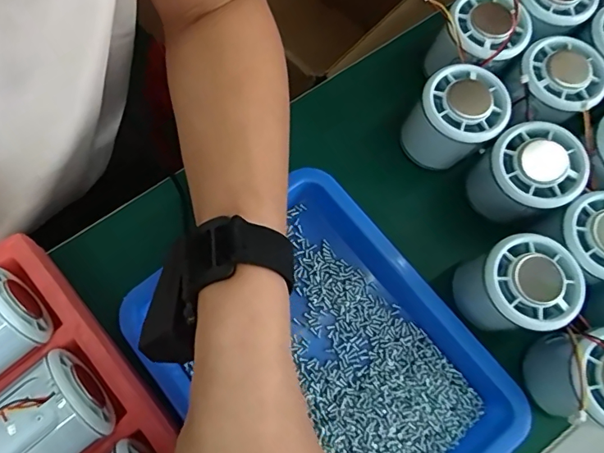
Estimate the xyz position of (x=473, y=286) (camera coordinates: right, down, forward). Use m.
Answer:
(0.105, 0.038, 0.312)

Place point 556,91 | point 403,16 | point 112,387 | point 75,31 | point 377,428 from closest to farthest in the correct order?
point 75,31 < point 112,387 < point 377,428 < point 556,91 < point 403,16

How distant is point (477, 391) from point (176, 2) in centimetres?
31.0

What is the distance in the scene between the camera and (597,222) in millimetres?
317

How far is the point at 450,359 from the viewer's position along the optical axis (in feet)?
1.08

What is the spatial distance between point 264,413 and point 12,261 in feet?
0.62

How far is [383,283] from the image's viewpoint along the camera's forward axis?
0.34 metres

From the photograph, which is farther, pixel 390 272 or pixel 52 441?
pixel 390 272

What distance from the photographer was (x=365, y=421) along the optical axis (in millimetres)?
309

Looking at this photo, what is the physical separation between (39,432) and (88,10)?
213mm

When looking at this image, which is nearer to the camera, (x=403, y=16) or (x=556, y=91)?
(x=556, y=91)

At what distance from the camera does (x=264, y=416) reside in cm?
19.5

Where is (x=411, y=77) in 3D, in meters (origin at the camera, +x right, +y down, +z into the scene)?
(0.085, -0.119, 0.393)

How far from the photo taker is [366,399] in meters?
0.32

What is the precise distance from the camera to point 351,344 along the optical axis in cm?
32.7

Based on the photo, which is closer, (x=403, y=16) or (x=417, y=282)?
(x=417, y=282)

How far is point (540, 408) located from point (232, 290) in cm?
24.0

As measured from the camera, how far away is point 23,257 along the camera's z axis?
27.3 cm

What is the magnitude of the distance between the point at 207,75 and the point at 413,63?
0.18 metres

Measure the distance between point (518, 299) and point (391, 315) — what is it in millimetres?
79

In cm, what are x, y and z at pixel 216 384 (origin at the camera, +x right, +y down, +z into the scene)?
(-3.7, 6.7, 19.8)

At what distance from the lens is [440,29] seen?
0.35m

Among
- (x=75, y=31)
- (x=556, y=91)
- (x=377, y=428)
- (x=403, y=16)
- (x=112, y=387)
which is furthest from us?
(x=403, y=16)
